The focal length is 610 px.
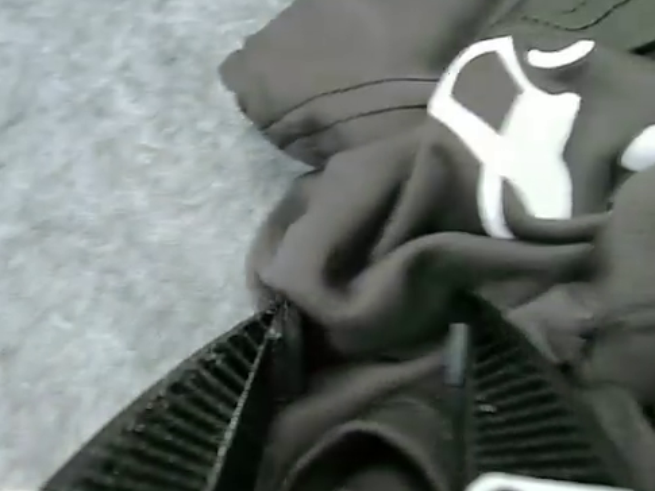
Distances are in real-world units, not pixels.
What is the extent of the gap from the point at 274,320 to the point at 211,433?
0.105 ft

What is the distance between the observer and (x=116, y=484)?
8.4 cm

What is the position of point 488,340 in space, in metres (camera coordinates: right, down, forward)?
(0.029, 0.017, 0.112)

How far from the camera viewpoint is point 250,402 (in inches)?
4.11

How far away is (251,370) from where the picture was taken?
0.109 m

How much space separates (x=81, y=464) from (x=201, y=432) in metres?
0.017

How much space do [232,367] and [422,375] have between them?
3.4cm

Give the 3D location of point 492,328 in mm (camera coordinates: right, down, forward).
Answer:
(30, 15, 112)

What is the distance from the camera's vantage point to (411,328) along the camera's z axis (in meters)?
0.119

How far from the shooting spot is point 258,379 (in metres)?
0.110

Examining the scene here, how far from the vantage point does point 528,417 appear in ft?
0.304

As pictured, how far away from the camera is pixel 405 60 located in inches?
4.98

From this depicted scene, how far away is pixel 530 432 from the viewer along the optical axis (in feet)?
0.294

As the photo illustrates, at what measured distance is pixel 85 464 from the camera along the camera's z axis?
0.087m

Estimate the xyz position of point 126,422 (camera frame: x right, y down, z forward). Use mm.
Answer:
(-31, 27, 94)
